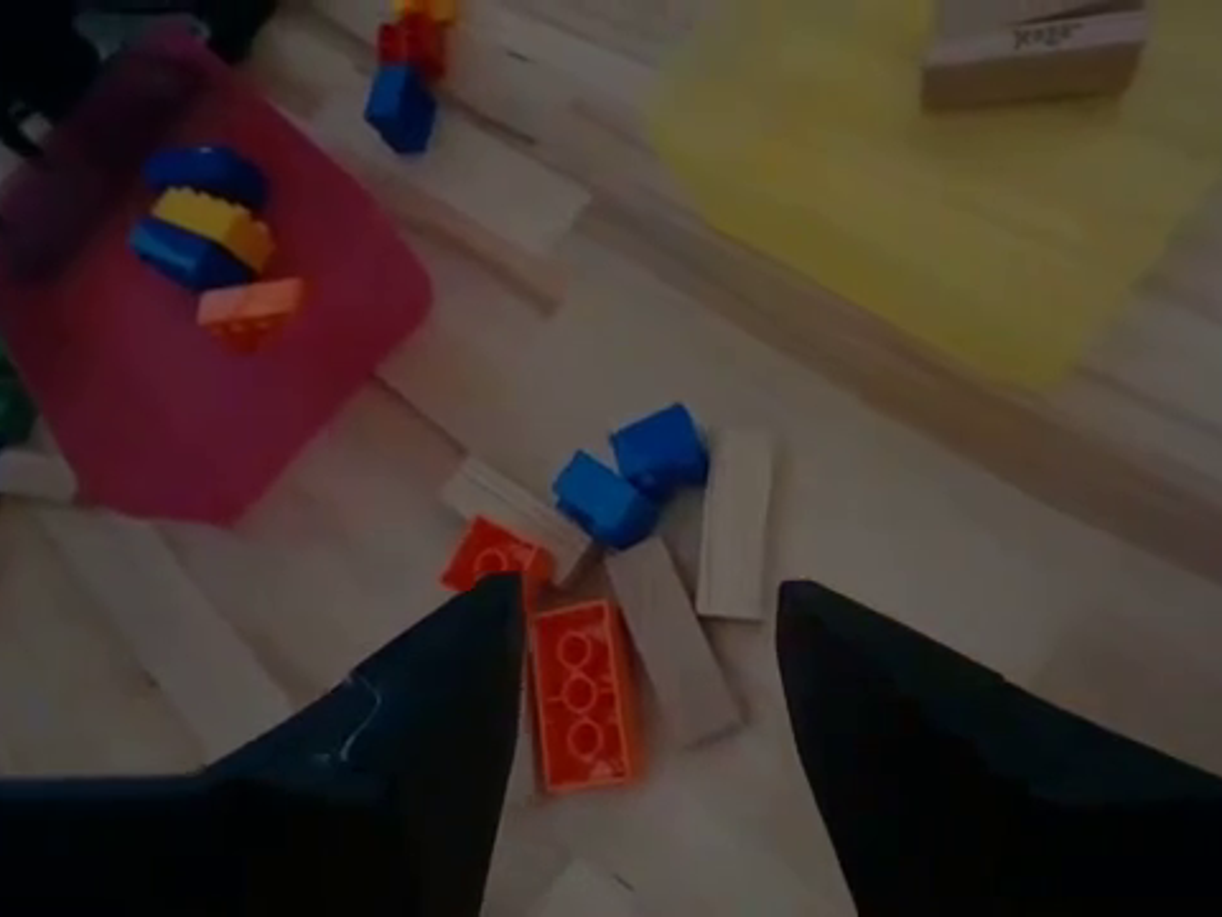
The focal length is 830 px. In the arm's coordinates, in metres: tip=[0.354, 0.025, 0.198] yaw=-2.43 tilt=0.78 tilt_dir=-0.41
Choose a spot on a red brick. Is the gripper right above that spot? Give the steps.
Red brick: pixel (586, 689)
Spot straight below the gripper: (850, 691)
Offset right in the image: about -0.092 m
Offset up in the image: about 0.002 m
Image right, in the arm's axes = (cos(yaw), sin(yaw)) = (cos(-2.43), sin(-2.43)) = (-0.757, -0.653)
Image up, in the arm's axes = (-sin(yaw), cos(yaw)) = (0.653, -0.757)
Move = offset right * image right + offset up * image up = -0.092 * (-0.757, -0.653) + 0.002 * (0.653, -0.757) = (0.071, 0.059) m
Goal = tip + move = (0.354, 0.025) + (0.071, 0.059) = (0.425, 0.084) m
Distance to move = sqrt(0.071^2 + 0.059^2) = 0.092 m
Lined up (within 0.02 m)? 0.092 >= 0.02, so no
